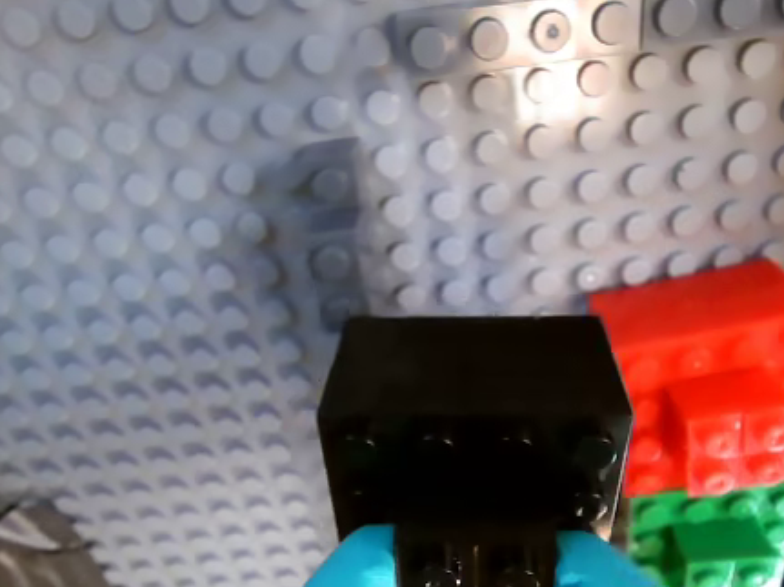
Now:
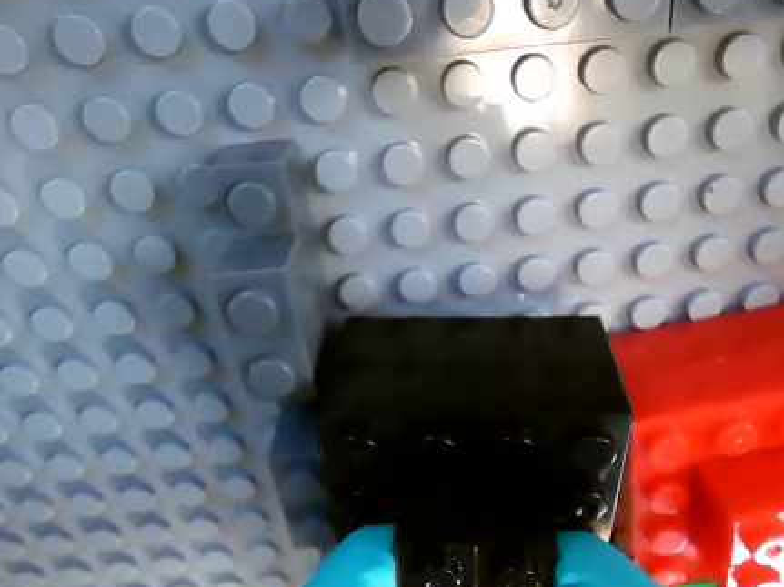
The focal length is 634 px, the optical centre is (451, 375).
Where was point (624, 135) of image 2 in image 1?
[613, 128]
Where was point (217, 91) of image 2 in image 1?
[304, 103]
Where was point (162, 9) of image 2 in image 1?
[268, 43]
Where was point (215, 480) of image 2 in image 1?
[289, 411]
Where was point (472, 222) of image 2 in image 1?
[493, 199]
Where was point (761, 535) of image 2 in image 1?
[716, 433]
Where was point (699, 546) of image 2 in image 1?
[670, 455]
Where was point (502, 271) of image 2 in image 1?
[518, 238]
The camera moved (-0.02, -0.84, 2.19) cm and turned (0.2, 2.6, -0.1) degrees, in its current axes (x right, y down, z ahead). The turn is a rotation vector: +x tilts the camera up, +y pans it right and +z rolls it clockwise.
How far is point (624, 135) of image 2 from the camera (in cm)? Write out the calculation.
Same point in image 1: (613, 128)
Lens distortion: small
Corrected for the turn = (613, 128) rotated by (-0.2, -2.6, 0.1) degrees = (583, 133)
Shift in x = 583 - 624 = -41 px
Pixels from centre = 583 - 451 = 132 px
Depth = (focal length · move right - pixels from centre · move ahead) / shift = (634 · (-0.02) - 132 · 2.19) / (-41) = (-12.68 - 289.08) / (-41) = -301.76 / (-41) = 7.4 cm
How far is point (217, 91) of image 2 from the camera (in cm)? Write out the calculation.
Same point in image 1: (304, 103)
Lens distortion: small
Corrected for the turn = (304, 103) rotated by (-0.2, -2.6, 0.1) degrees = (274, 102)
Shift in x = 274 - 217 = 57 px
Pixels from centre = 274 - 451 = -177 px
Depth = (focal length · move right - pixels from centre · move ahead) / shift = (634 · (-0.02) - (-177) · 2.19) / 57 = (-12.68 - (-387.63)) / 57 = 374.95 / 57 = 6.6 cm
